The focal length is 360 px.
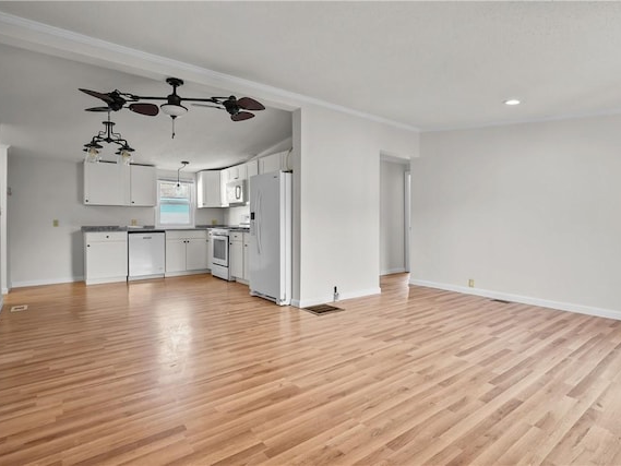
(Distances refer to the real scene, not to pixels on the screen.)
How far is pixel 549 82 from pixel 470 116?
53.4 inches

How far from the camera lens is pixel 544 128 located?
15.8 feet

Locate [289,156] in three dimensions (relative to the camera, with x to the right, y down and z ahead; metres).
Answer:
(-0.30, -1.13, 5.41)

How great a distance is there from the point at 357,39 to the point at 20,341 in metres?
4.08

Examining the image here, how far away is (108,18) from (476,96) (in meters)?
3.75

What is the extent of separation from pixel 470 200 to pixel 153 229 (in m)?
5.87

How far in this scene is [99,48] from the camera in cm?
303

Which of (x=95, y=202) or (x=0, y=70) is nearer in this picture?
(x=0, y=70)

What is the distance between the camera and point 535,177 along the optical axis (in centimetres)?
487

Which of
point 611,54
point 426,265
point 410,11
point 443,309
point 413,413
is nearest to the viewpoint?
point 413,413

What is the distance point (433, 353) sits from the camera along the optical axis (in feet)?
10.1

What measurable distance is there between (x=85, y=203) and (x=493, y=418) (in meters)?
7.41

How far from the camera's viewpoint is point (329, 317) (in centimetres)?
420

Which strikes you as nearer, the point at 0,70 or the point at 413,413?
the point at 413,413

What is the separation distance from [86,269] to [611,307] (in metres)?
7.97

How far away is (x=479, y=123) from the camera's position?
5.35m

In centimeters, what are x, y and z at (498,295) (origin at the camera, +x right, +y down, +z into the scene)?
(274, 91, 525)

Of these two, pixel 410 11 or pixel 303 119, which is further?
pixel 303 119

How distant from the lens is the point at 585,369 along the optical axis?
276cm

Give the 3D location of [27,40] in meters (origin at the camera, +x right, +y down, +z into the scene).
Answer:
(-2.11, -1.43, 2.76)

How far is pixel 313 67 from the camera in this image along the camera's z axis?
11.6ft

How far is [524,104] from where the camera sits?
437cm

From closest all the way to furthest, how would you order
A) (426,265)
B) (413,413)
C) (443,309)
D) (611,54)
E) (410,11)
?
1. (413,413)
2. (410,11)
3. (611,54)
4. (443,309)
5. (426,265)
